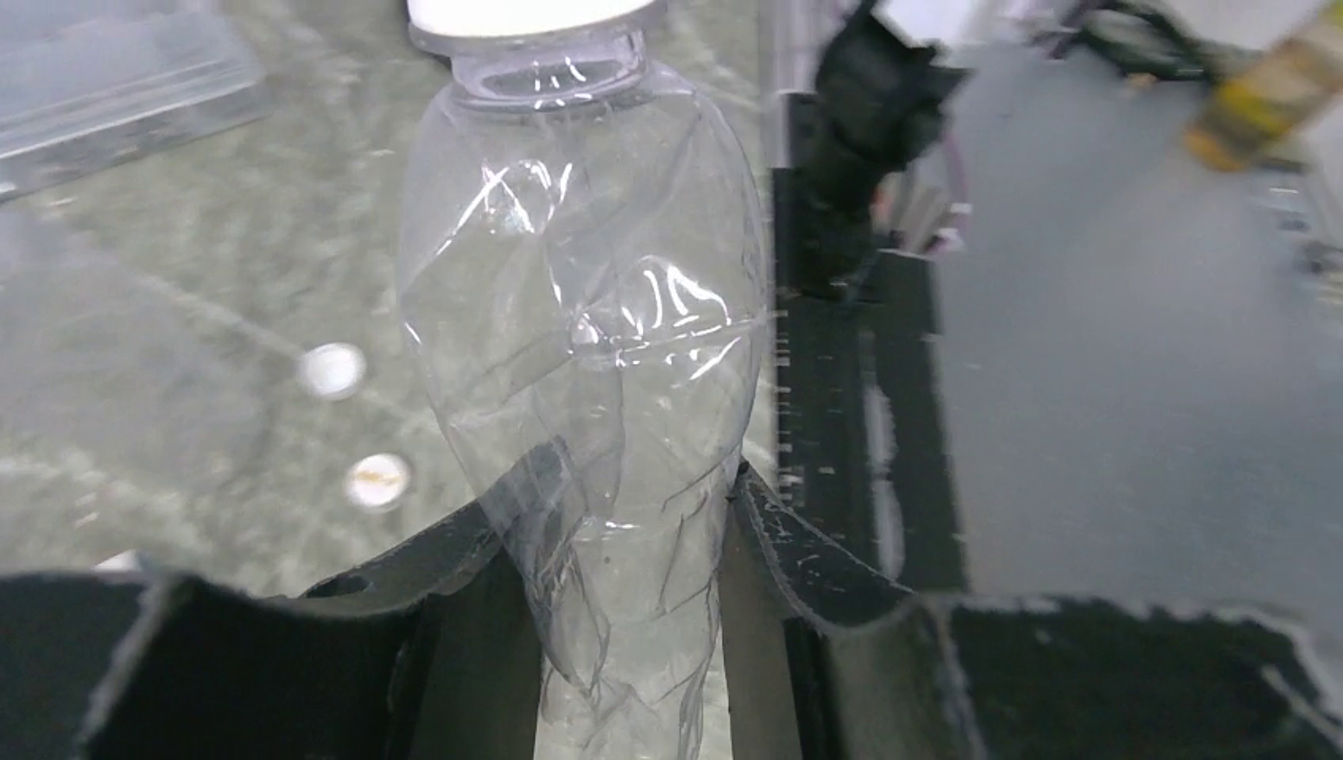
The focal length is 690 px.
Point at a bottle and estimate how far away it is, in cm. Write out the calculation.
Location: (1266, 102)
Edge pixels: (1256, 64), (1302, 124)
Apparent size = sqrt((1302 - 1256)^2 + (124 - 64)^2) = 76 px
Actual size: about 6.8 cm
Distance from the camera = focal length * actual size / apparent size = 690 * 6.8 / 76 = 61.7 cm
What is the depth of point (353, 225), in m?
0.44
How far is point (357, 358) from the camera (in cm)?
39.2
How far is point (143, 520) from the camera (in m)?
0.34
